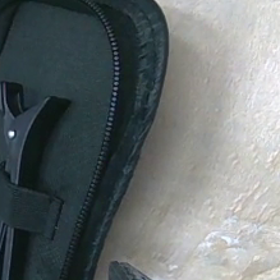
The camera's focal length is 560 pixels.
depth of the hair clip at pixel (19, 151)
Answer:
20.8 cm.
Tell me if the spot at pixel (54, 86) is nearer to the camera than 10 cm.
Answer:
No
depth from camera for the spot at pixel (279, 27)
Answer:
Around 20.6 cm.
